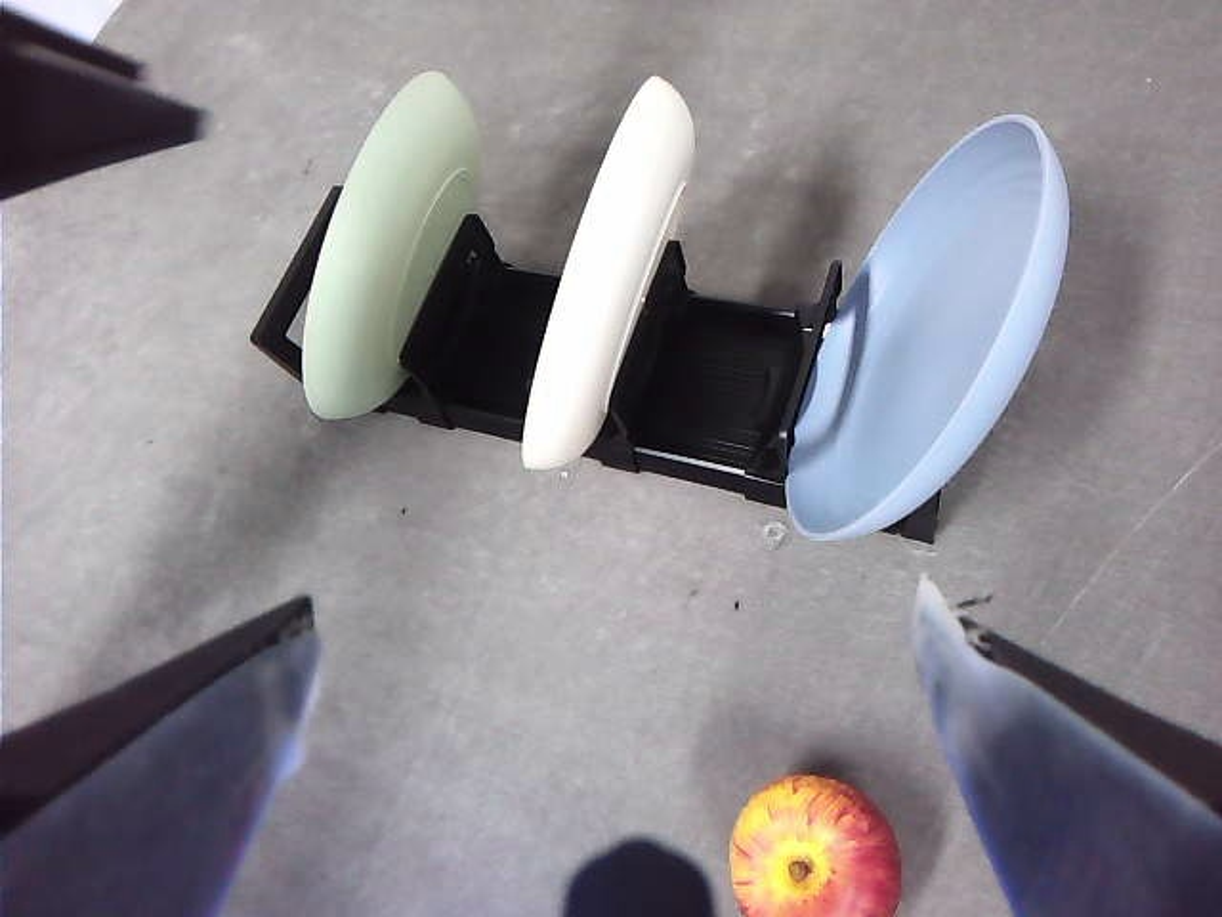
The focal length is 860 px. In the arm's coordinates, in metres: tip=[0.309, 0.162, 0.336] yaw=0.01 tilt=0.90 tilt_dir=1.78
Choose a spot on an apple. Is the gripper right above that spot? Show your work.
Apple: at (816, 849)
Where the gripper would land: (771, 814)
Gap right in the image ~ 0.017 m
Gap up in the image ~ -0.014 m
Image right, in the arm's axes = (cos(yaw), sin(yaw)) = (cos(0.01), sin(0.01)) = (1.000, 0.010)
Image up, in the arm's axes = (-sin(yaw), cos(yaw)) = (-0.010, 1.000)
Move = gap right * image right + gap up * image up = 0.017 * (1.000, 0.010) + (-0.014) * (-0.010, 1.000) = (0.017, -0.014) m
Goal = tip + move = (0.309, 0.162) + (0.017, -0.014) = (0.326, 0.148) m
Distance to move = sqrt(0.017**2 + (-0.014)**2) = 0.022 m
Lined up (within 0.02 m)? 0.022 >= 0.02, so no
